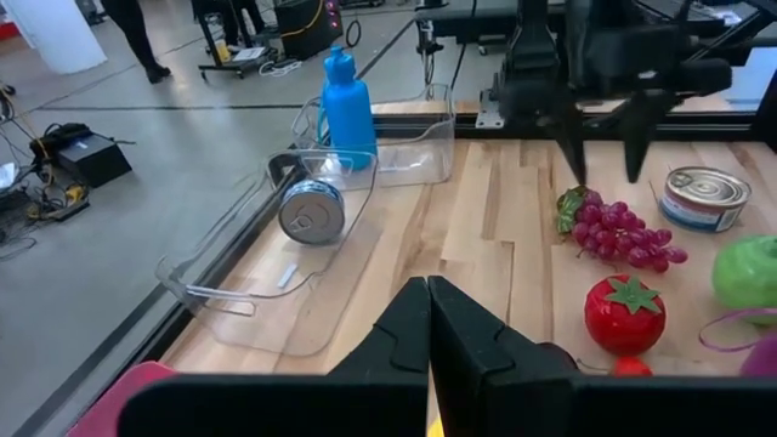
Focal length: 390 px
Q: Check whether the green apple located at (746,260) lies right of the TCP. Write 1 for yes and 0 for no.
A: 1
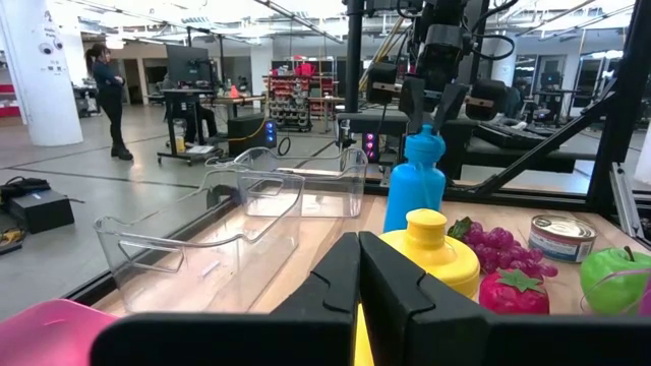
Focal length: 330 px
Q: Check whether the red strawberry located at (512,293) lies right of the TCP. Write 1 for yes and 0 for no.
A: 1
